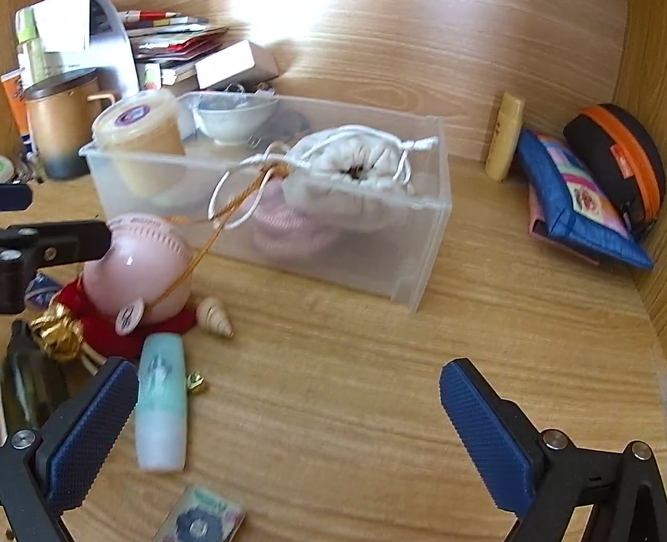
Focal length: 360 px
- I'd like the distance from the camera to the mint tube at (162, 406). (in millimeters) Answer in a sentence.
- It's 141 mm away.
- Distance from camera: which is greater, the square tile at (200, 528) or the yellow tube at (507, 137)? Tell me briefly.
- The yellow tube.
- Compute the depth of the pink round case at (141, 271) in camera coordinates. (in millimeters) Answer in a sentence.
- The pink round case at (141, 271) sits about 158 mm away.
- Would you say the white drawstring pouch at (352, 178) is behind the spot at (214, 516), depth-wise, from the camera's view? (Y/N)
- Y
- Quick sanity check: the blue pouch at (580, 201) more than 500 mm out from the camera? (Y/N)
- N
